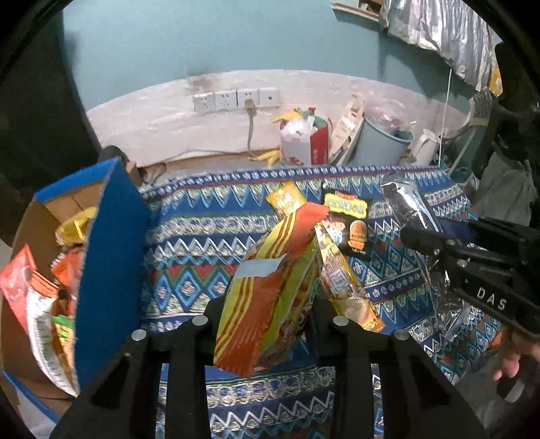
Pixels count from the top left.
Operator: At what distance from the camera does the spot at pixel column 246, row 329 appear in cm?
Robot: Estimated at 6.8 centimeters.
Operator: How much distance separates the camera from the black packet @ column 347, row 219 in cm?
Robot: The depth is 26.4 centimeters.
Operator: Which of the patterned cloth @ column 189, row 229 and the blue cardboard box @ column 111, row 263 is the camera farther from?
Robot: The patterned cloth is further away.
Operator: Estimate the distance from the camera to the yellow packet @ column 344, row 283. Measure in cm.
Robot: About 20.8 centimeters from the camera.
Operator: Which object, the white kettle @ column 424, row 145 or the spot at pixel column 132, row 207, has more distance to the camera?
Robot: The white kettle @ column 424, row 145 is the more distant one.
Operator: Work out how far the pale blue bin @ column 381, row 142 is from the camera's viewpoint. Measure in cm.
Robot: It's 67.5 centimeters away.
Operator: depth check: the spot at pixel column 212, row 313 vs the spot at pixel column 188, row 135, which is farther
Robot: The spot at pixel column 188, row 135 is more distant.
